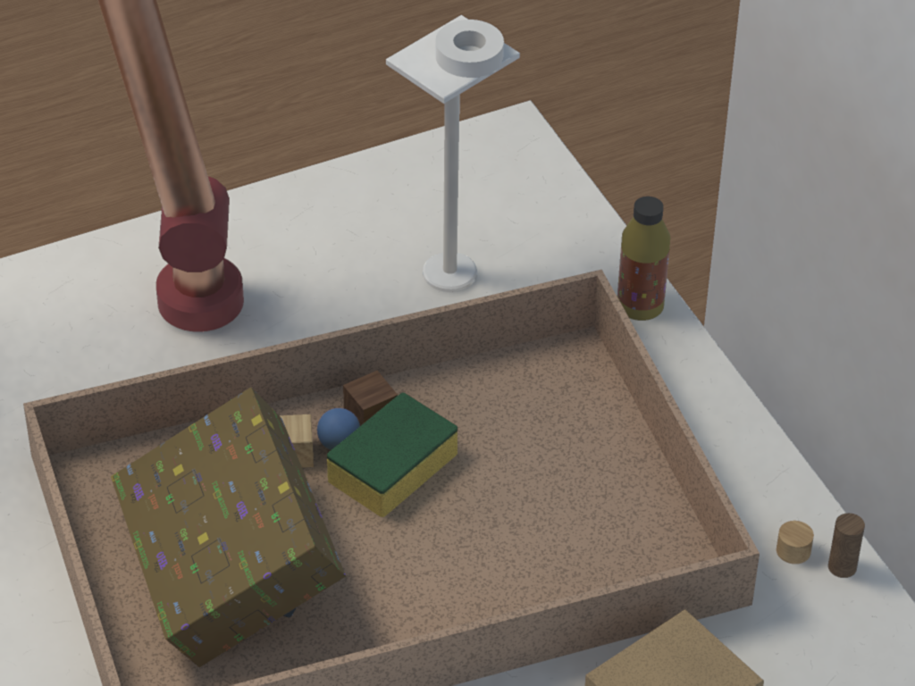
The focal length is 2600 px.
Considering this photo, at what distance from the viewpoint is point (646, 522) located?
2.51 meters

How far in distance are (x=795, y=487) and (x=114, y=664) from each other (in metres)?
0.68

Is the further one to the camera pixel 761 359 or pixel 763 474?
pixel 761 359

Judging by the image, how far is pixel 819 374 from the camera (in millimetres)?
3127

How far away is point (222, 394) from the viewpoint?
2.58 meters

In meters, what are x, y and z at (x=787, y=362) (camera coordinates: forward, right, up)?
(3.199, 0.406, -0.024)

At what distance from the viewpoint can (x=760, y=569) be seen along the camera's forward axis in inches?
97.39

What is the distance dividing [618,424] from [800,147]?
0.55 metres

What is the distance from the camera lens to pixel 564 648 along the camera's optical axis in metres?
2.39

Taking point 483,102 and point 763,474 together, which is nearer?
point 763,474

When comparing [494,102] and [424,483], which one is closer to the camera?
[424,483]

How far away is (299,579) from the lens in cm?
233.9

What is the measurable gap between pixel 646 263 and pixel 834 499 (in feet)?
1.03

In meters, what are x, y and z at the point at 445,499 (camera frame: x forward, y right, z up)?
(2.527, -0.012, -0.152)

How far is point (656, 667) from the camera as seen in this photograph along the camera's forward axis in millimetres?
2320

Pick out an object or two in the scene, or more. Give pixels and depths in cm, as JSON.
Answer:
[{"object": "bottle", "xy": [644, 261], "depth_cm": 265.0}, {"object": "block", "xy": [367, 396], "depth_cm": 257.0}]

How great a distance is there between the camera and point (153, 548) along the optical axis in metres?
2.40

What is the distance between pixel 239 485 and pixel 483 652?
273mm
